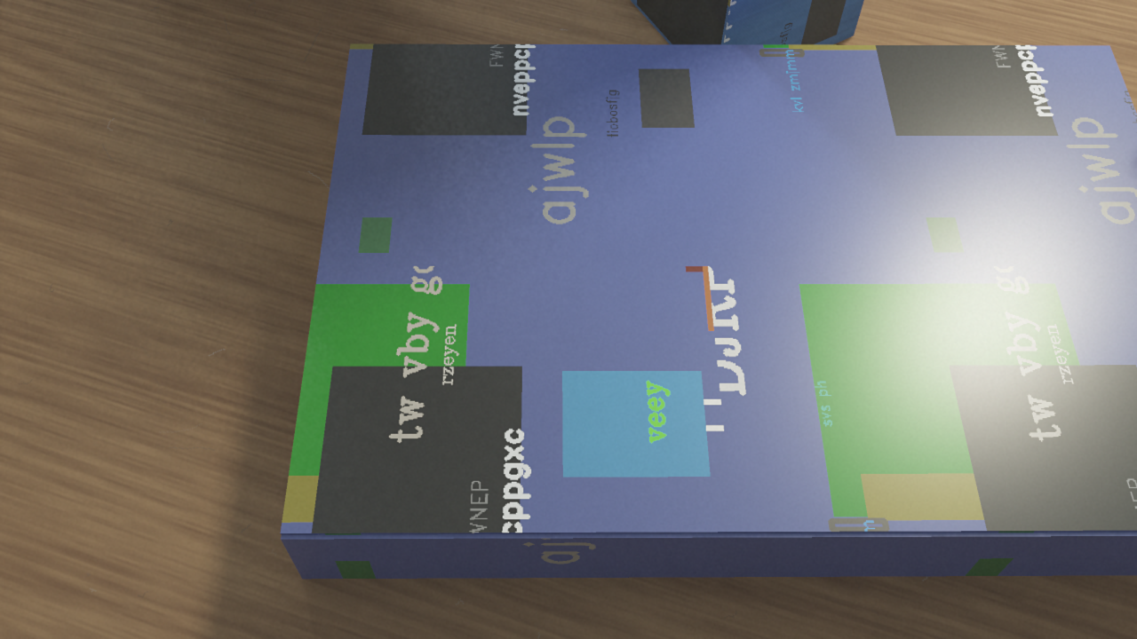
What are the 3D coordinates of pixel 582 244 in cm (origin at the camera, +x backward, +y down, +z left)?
(-30.3, -2.1, -0.4)

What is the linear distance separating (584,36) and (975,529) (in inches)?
8.51

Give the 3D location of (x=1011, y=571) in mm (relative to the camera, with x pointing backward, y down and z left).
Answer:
(-278, 63, -111)

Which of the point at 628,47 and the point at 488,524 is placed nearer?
the point at 488,524

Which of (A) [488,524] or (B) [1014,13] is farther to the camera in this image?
(B) [1014,13]

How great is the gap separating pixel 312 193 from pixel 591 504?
0.147 metres

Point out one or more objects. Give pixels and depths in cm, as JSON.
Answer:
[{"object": "book", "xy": [723, 315], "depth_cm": 29.1}]

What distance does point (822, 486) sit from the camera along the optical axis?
26.4cm

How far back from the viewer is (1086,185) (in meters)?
0.317

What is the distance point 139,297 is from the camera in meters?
0.325

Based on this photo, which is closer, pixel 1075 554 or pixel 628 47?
pixel 1075 554

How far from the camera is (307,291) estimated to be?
327 mm

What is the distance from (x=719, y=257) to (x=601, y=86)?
7.2cm

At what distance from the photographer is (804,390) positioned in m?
0.279

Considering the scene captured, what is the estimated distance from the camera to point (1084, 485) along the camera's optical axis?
26.5 cm

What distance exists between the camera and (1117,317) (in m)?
0.292

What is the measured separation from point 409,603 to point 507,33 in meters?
0.206

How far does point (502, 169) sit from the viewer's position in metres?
0.318
